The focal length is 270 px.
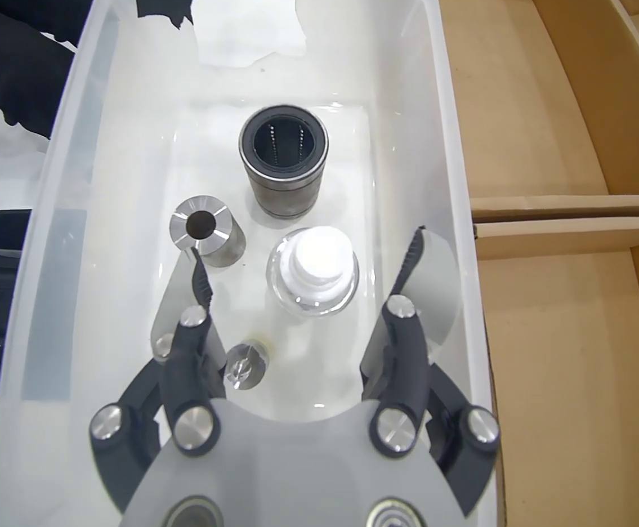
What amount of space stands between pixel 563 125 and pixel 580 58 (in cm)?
7.6

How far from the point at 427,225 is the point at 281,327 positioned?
0.123 m

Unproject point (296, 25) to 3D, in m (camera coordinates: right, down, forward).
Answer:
(-0.015, -0.156, 0.158)

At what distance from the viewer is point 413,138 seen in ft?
0.530

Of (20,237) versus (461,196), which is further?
(20,237)

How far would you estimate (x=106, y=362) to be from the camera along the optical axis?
157mm

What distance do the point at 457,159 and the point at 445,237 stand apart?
37mm

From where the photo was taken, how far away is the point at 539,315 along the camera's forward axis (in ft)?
0.696

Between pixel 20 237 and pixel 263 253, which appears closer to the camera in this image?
pixel 263 253

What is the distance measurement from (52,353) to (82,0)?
23.65 inches

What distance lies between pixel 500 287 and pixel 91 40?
0.314 metres

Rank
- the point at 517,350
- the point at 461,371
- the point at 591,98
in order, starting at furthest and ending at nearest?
the point at 591,98 → the point at 517,350 → the point at 461,371

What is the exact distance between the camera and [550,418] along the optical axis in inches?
7.95

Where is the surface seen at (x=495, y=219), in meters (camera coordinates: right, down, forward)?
(0.104, -0.026, 0.158)

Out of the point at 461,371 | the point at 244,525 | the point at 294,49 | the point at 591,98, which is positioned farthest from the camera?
the point at 591,98

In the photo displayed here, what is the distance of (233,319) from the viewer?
0.199 meters

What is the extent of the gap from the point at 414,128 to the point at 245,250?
14.5 centimetres

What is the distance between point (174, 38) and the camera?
0.160 metres

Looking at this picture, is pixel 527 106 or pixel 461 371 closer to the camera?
pixel 461 371

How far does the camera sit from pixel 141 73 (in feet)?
0.558

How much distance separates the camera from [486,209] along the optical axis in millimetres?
151

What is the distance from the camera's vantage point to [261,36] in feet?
0.539

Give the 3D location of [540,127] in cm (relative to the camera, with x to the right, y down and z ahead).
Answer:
(20.8, -12.6, 23.6)
